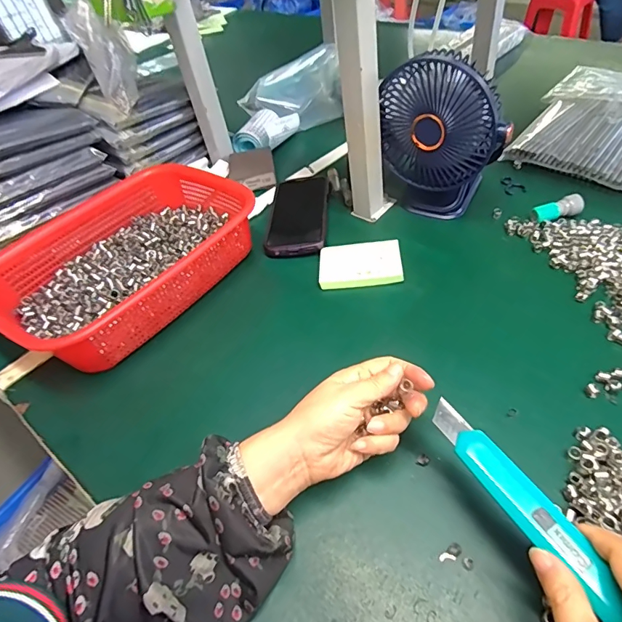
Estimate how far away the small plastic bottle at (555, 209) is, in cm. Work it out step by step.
Endpoints: (535, 217), (584, 201)
Real span ≈ 6.5 cm
Span in the image = √((584 − 535)² + (217 − 201)²) = 52 px
Focal length ≈ 430 px
Distance from the camera = focal length × real span / span in the image = 430 × 6.5 / 52 = 53.8 cm
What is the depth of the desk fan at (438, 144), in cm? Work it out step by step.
Endpoints: (443, 49), (443, 219)
Real span ≈ 20.6 cm
Span in the image = 219 − 49 = 170 px
Distance from the camera = focal length × real span / span in the image = 430 × 20.6 / 170 = 52.1 cm
